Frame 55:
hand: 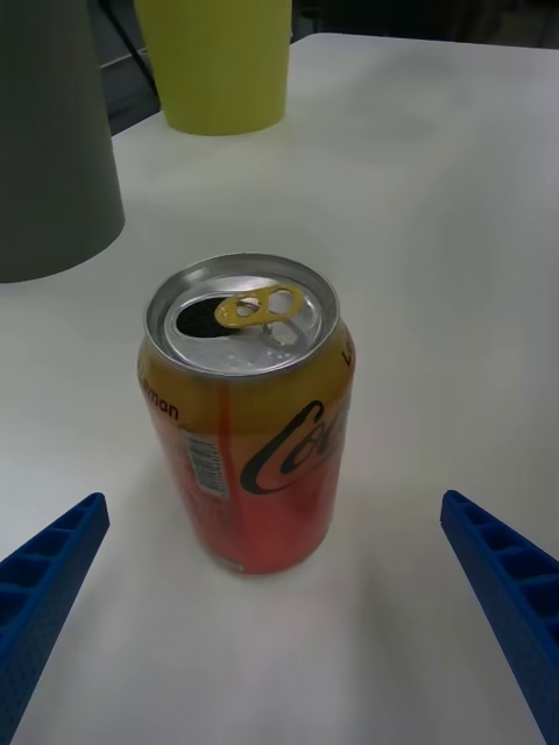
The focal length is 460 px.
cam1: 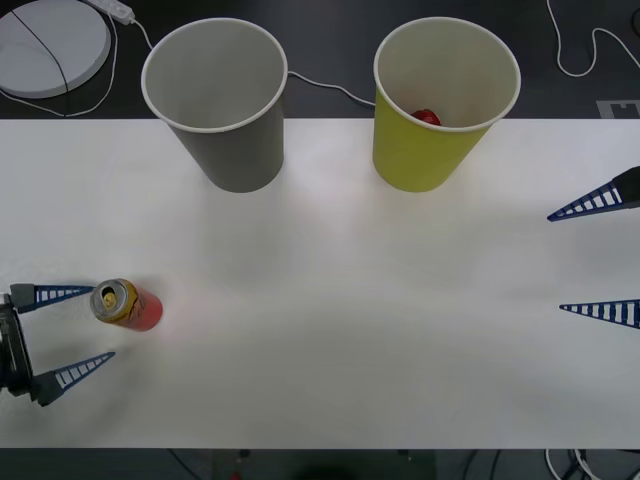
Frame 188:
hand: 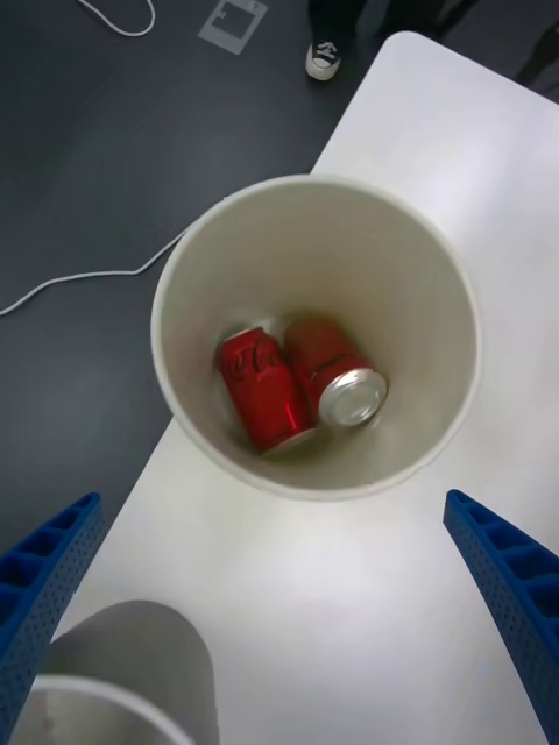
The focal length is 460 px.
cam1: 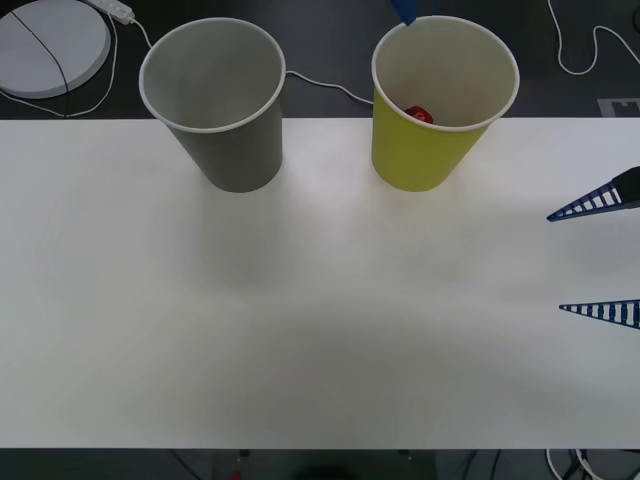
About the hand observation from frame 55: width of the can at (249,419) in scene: 6 centimetres
